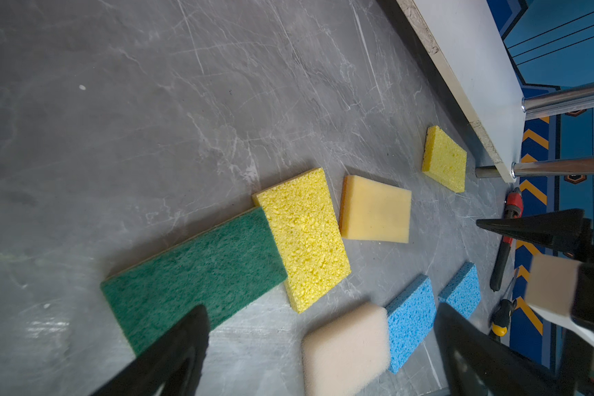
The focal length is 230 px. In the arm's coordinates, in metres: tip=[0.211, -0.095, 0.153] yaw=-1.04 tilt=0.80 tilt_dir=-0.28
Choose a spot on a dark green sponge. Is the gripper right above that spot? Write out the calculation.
Dark green sponge: pixel (224, 267)
Spot straight below the gripper: (237, 258)
Offset right in the picture ≈ -0.010 m
Offset up in the picture ≈ -0.006 m
Picture right, in the arm's axes = (cos(yaw), sin(yaw)) = (cos(-1.04), sin(-1.04)) = (0.506, -0.862)
Picture up, in the arm's axes = (-sin(yaw), cos(yaw)) = (0.862, 0.506)
Move = offset right * picture right + offset up * picture up = -0.010 * (0.506, -0.862) + (-0.006) * (0.862, 0.506) = (-0.010, 0.006) m
Target = tip + move = (0.211, -0.095) + (-0.010, 0.006) = (0.201, -0.089) m
Length of the move = sqrt((-0.010)^2 + 0.006^2) = 0.012 m
Lined up (within 0.02 m)? 0.012 < 0.02, so yes
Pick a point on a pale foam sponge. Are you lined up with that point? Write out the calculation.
Pale foam sponge: pixel (345, 349)
Spot straight below the gripper: (237, 258)
Offset right in the picture ≈ 0.114 m
Offset up in the picture ≈ -0.108 m
Picture right, in the arm's axes = (cos(yaw), sin(yaw)) = (cos(-1.04), sin(-1.04)) = (0.506, -0.862)
Picture up, in the arm's axes = (-sin(yaw), cos(yaw)) = (0.862, 0.506)
Move = offset right * picture right + offset up * picture up = 0.114 * (0.506, -0.862) + (-0.108) * (0.862, 0.506) = (-0.035, -0.153) m
Target = tip + move = (0.211, -0.095) + (-0.035, -0.153) = (0.176, -0.248) m
Length of the move = sqrt((-0.035)^2 + (-0.153)^2) = 0.157 m
Lined up (within 0.02 m)? 0.157 >= 0.02, so no
